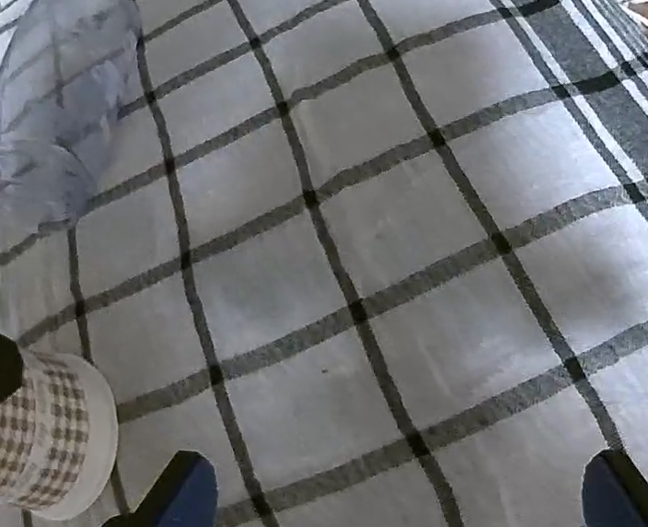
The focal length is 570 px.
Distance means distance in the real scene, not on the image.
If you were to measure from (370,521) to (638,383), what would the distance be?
0.10m

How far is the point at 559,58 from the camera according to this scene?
9.03 inches

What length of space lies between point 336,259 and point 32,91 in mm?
165

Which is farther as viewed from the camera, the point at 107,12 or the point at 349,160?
the point at 107,12

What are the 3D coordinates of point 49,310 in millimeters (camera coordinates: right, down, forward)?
(-133, 20, 251)

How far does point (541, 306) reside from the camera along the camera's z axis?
0.19 m

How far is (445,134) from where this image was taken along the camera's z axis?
0.751ft

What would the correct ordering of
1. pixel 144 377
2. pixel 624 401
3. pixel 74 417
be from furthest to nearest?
pixel 144 377, pixel 74 417, pixel 624 401

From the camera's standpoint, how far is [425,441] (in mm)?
185

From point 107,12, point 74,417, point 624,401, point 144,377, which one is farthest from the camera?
point 107,12

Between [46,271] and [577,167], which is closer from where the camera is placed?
[577,167]

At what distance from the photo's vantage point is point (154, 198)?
257mm

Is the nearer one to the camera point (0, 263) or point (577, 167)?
point (577, 167)

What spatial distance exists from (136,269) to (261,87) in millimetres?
104

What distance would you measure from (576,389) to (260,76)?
0.20 meters

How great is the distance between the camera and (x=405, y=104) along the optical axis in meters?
0.24

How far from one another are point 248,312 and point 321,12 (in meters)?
0.16

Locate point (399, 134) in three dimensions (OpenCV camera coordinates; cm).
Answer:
(3.1, -5.5, 23.5)

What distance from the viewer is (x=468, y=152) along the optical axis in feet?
0.73

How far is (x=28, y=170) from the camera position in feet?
0.76

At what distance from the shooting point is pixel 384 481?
0.18 meters

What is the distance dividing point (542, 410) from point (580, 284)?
0.05 m

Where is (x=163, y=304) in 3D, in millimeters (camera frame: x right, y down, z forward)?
(-68, 16, 234)
